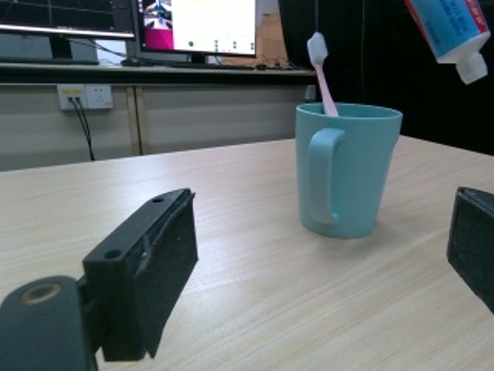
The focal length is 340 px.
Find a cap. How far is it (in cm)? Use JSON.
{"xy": [471, 67], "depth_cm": 24.0}
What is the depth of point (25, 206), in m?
0.311
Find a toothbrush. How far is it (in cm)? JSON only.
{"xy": [318, 53], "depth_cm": 31.1}
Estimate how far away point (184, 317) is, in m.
0.186
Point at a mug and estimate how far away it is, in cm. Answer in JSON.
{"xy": [346, 142], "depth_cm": 24.1}
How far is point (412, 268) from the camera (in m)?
0.240
